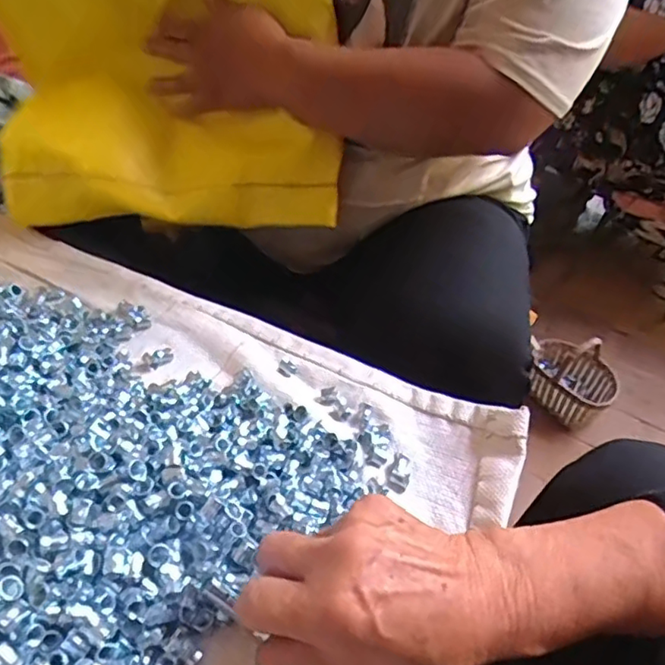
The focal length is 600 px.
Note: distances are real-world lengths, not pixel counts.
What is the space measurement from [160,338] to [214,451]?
171 millimetres

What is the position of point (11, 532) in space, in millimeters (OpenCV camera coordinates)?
(-162, 101, 302)

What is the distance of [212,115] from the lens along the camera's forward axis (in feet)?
1.976

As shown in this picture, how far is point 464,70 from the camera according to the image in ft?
1.749

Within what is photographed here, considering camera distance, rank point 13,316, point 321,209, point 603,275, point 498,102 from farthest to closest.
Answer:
1. point 603,275
2. point 321,209
3. point 498,102
4. point 13,316

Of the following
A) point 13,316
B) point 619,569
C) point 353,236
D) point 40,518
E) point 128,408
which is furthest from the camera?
point 353,236

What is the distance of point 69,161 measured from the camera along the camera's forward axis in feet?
1.899

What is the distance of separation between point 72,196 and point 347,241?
0.289 metres

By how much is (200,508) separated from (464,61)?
43.8cm

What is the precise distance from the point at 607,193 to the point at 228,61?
3.134ft

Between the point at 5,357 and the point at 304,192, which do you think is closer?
the point at 5,357

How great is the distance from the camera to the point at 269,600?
26.2cm

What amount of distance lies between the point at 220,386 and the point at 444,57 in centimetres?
35.0

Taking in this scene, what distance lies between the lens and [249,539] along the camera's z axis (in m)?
0.335

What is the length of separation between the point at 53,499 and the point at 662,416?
1.078 m

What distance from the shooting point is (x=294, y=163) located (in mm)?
595

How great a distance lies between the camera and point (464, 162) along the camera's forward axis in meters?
0.629

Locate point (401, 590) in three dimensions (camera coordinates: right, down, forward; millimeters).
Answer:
(30, 113, 262)

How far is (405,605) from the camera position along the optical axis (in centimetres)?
25.8

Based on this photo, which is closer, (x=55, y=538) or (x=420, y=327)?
(x=55, y=538)

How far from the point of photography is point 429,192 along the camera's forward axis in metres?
0.650

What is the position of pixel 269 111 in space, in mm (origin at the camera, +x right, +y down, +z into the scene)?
(-62, -218, 590)

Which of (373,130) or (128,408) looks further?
(373,130)
